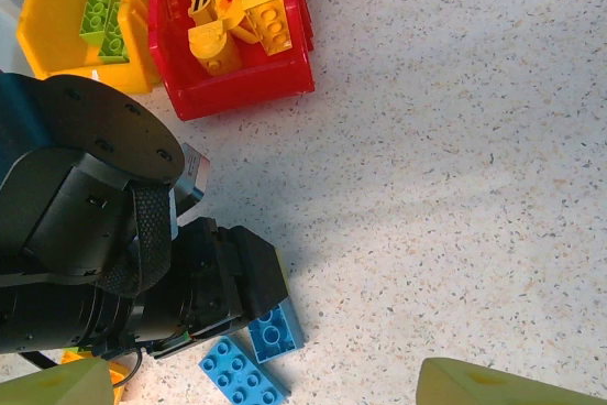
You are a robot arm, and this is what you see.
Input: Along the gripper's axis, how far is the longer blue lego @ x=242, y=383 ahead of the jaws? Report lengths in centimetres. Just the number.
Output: 15.9
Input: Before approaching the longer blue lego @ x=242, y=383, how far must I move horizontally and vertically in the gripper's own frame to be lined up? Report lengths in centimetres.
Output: left: 1.3 / down: 17.3
